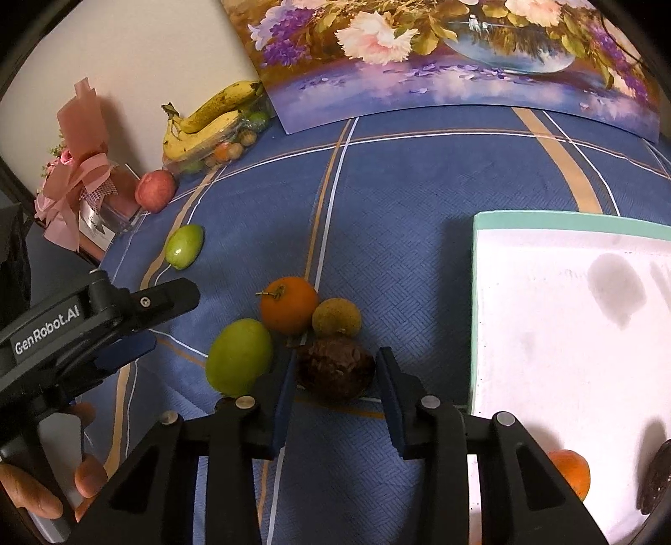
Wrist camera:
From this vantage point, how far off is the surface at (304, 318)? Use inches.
6in.

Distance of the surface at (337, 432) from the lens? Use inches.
5in.

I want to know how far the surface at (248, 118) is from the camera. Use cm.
30cm.

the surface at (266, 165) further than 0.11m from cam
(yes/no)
Yes.

